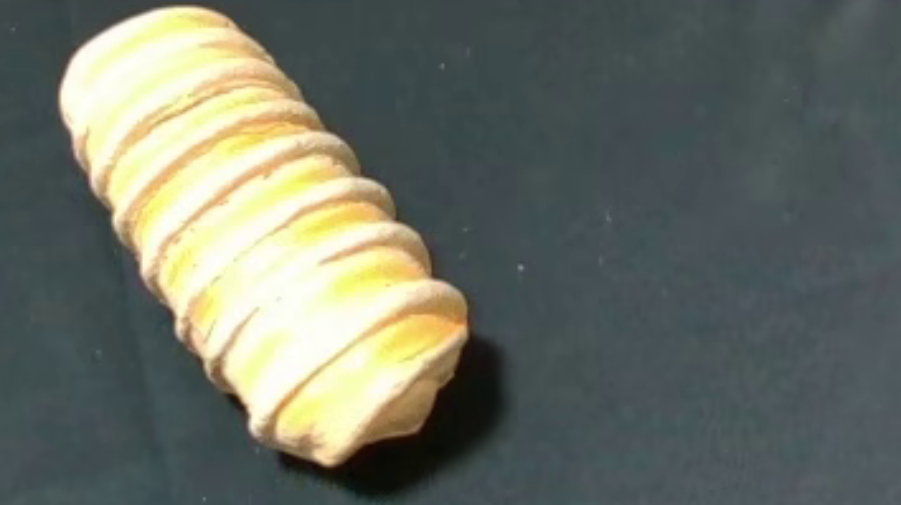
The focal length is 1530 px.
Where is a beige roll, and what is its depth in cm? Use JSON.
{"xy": [308, 303], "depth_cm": 35.9}
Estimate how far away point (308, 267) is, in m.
0.362
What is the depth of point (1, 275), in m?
0.410
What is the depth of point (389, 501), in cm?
37.3
